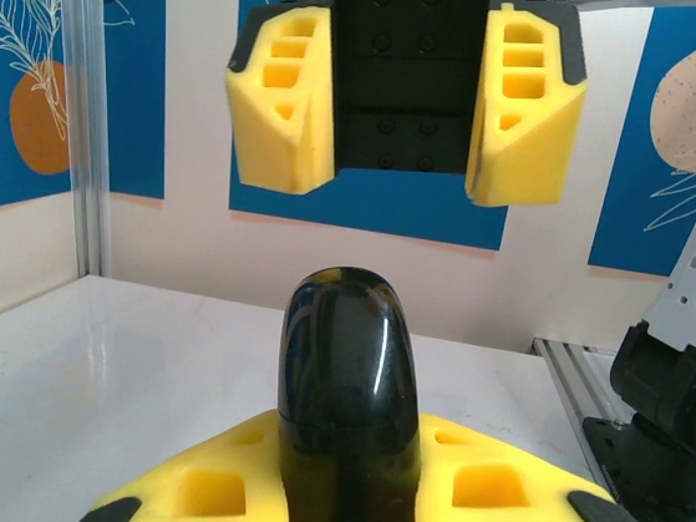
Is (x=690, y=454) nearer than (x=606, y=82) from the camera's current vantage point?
Yes

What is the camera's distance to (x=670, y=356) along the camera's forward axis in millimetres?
383

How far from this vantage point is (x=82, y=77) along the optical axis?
73.1 centimetres

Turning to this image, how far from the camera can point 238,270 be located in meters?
0.793

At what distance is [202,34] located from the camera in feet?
2.323

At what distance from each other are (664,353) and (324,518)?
0.417 m

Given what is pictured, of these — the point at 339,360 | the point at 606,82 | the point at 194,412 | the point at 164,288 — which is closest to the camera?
the point at 339,360

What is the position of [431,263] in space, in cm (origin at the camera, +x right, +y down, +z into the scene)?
(12.5, 0.4, 73.5)

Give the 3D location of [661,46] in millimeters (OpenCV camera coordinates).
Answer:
(392, -267, 607)

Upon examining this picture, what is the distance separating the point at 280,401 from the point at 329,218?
0.682 m

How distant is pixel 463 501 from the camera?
0.070 metres

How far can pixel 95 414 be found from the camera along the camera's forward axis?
1.498 ft

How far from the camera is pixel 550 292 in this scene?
2.353 feet

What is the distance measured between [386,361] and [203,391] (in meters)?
0.488

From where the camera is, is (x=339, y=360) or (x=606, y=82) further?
(x=606, y=82)

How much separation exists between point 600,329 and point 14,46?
897 millimetres

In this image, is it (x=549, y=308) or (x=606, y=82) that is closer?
(x=606, y=82)

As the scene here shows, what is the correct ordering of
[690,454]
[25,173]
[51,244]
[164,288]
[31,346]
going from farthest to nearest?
[164,288] → [51,244] → [25,173] → [31,346] → [690,454]

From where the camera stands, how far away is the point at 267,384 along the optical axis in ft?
1.770

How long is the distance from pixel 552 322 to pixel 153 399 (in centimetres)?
55.7

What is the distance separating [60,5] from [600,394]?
2.952 ft

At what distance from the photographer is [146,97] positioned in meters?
0.747

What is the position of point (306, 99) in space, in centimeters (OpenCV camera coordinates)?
(-1.1, -4.1, 12.5)
